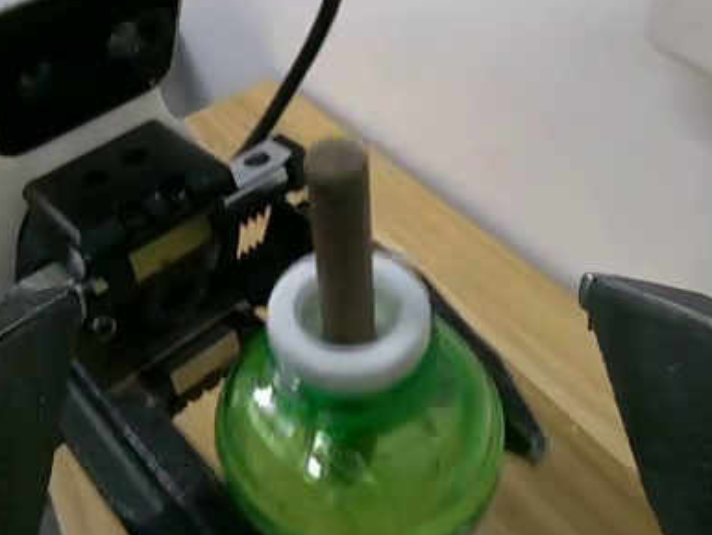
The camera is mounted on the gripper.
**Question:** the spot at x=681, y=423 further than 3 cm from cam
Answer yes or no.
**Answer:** yes

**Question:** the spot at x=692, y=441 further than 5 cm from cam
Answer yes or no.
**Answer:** yes

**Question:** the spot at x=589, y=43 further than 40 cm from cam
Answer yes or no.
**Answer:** no

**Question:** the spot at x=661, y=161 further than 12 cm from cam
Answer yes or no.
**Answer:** yes

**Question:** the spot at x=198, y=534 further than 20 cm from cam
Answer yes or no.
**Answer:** no

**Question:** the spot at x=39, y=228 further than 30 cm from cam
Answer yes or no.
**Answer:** no

